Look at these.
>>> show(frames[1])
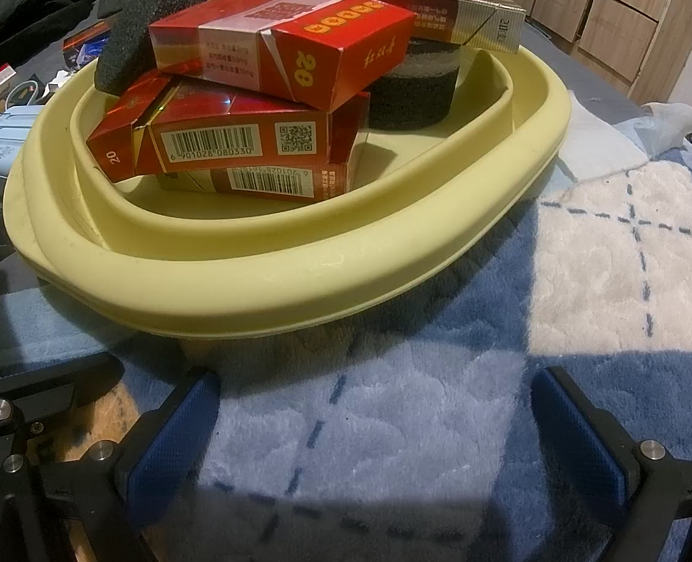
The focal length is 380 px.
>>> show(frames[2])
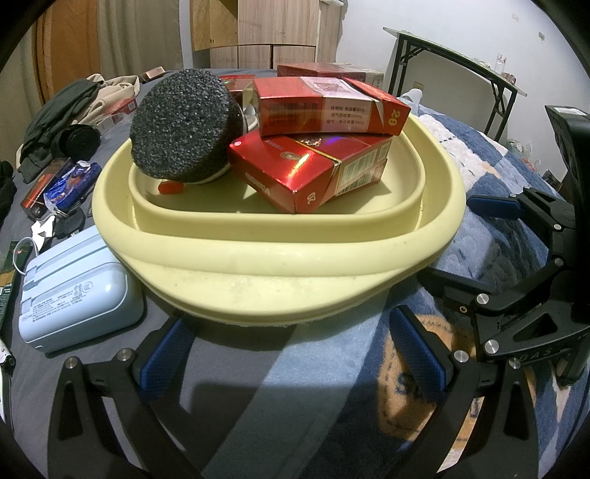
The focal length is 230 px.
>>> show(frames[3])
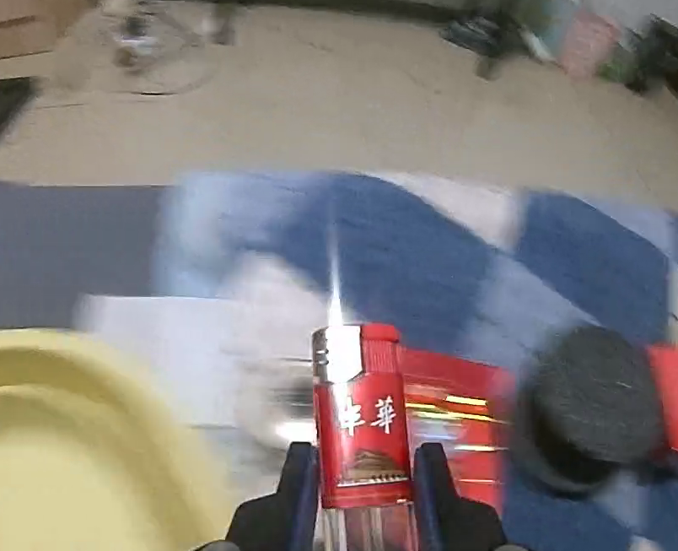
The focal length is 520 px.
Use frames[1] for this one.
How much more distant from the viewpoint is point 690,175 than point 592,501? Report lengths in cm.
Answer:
Around 9.2 centimeters, I think.
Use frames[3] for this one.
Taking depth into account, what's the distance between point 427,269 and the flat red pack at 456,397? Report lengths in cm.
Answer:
It's about 9.0 centimeters.
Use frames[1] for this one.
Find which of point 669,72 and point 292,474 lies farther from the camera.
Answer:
It would be point 669,72.
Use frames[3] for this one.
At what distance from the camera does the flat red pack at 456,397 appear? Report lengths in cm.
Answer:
That's 21.5 centimeters.
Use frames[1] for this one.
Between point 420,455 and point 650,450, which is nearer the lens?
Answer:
point 650,450
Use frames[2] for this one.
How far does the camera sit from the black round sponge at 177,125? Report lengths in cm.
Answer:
Estimated at 9.2 centimeters.
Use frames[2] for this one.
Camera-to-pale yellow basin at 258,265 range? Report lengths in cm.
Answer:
7.0 centimeters.
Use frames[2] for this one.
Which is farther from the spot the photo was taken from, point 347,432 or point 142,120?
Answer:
Point 142,120, it's more distant.
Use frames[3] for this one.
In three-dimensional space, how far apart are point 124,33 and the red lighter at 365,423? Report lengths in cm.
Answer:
~175.2 centimeters
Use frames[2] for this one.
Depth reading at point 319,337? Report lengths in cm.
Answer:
Depth: 9.2 centimeters.
